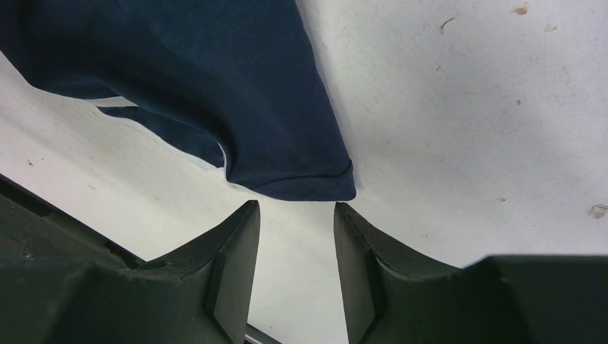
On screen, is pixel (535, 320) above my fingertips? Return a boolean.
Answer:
False
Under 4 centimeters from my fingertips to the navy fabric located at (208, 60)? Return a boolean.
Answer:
False
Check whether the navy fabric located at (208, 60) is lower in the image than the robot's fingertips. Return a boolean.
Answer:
False
